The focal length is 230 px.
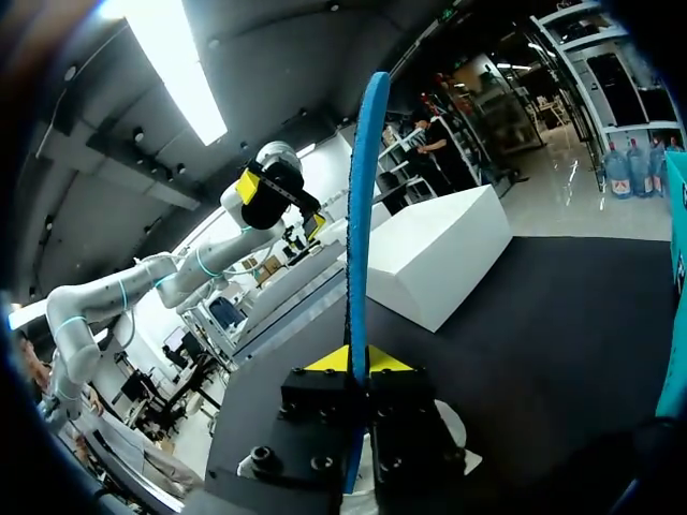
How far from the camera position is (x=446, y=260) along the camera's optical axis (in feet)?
1.198

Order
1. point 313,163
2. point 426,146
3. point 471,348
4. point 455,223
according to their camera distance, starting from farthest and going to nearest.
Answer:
point 313,163
point 426,146
point 455,223
point 471,348

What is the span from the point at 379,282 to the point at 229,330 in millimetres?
2554

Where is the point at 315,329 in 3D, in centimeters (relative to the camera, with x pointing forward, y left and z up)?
(70.5, 14.6, -21.5)

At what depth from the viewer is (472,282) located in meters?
0.400

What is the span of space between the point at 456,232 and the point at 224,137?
4.387m

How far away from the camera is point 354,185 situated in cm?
7.5

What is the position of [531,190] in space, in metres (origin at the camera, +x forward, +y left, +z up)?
(2.138, -2.181, 0.936)

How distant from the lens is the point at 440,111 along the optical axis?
97.06 inches

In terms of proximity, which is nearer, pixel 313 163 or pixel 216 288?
pixel 216 288

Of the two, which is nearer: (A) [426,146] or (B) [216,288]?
(B) [216,288]

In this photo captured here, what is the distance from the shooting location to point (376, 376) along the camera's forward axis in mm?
84

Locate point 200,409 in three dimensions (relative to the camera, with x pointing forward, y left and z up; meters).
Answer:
(1.718, 1.862, -1.694)

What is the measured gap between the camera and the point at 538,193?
6.489 feet

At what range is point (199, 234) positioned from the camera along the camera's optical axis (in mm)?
3909

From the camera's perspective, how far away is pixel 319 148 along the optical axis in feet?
14.790

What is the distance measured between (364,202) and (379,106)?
1.48 inches

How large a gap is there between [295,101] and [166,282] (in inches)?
176.89

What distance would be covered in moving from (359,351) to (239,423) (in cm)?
62.6

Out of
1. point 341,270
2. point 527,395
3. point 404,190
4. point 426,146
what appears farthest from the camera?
point 404,190

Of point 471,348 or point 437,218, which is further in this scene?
point 437,218

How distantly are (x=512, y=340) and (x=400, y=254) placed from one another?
23.3 cm

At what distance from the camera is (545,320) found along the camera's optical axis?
233 millimetres
